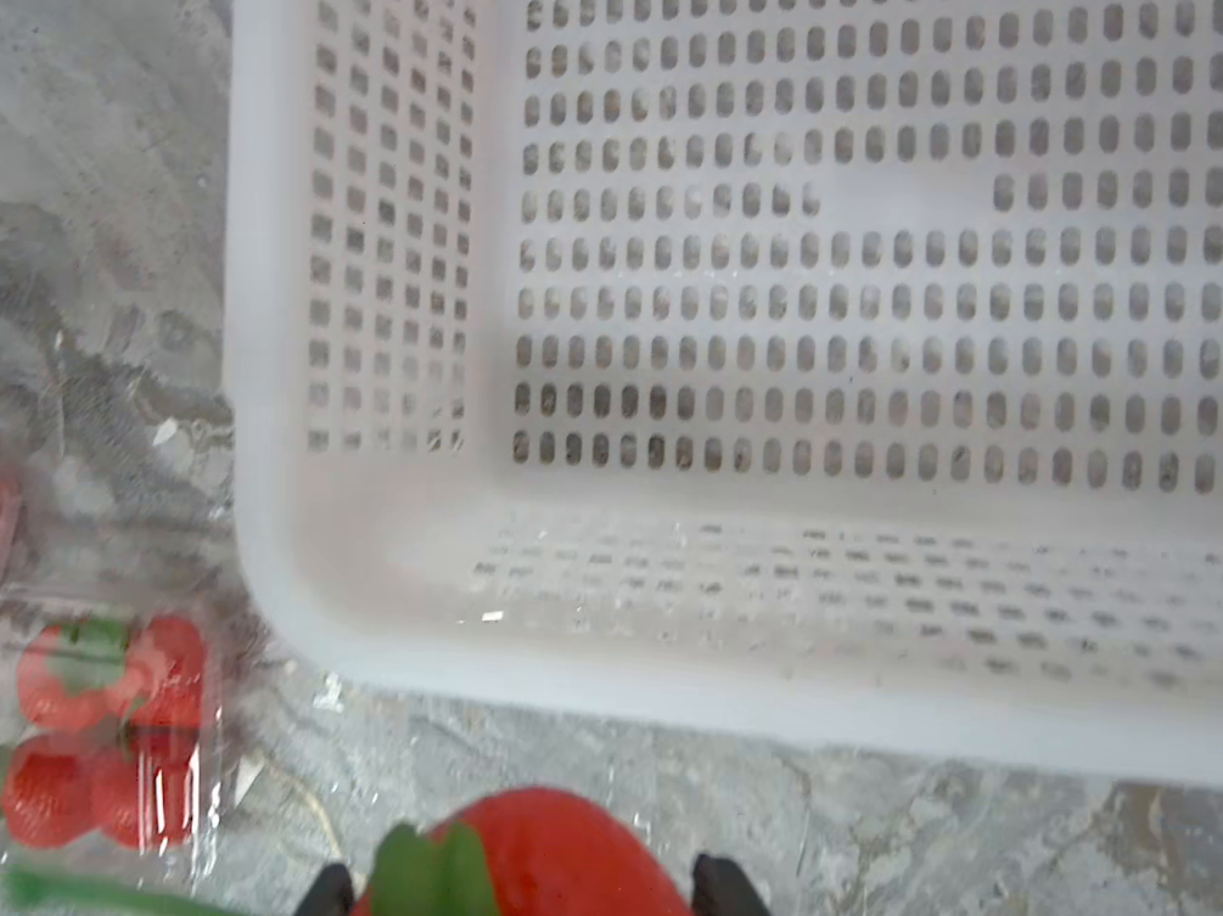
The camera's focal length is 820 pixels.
Does the red strawberry at x=41, y=797 measure less than 1 cm from side to side?
[A] Yes
[B] No
=> B
In three-dimensional space, how far apart are the red strawberry at x=41, y=797 and the white perforated basket at x=991, y=198?
[A] 186 cm
[B] 85 cm
[C] 38 cm
=> C
